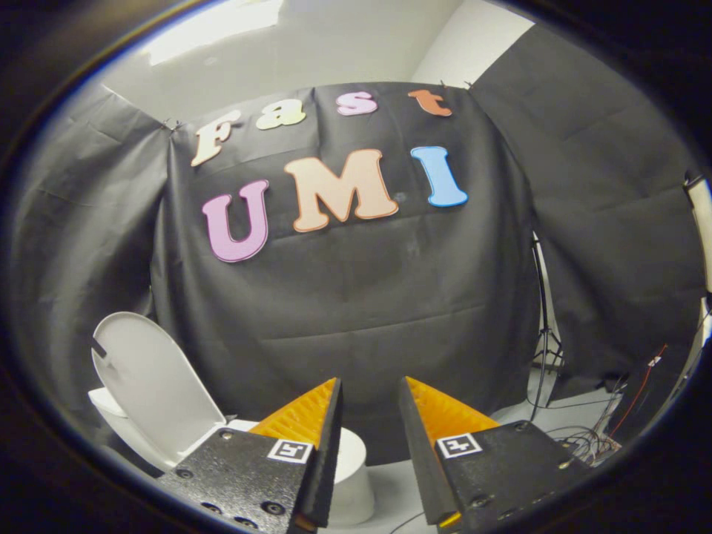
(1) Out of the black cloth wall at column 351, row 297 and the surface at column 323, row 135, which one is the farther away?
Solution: the surface at column 323, row 135
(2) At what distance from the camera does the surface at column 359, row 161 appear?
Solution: 76.9cm
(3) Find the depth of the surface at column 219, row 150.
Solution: 83.6cm
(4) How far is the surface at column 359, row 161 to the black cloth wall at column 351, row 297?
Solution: 53.5cm
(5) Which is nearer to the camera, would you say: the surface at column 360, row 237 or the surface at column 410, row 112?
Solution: the surface at column 360, row 237
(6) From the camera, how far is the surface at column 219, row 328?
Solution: 67.9cm
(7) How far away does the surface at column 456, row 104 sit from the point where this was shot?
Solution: 85.9cm
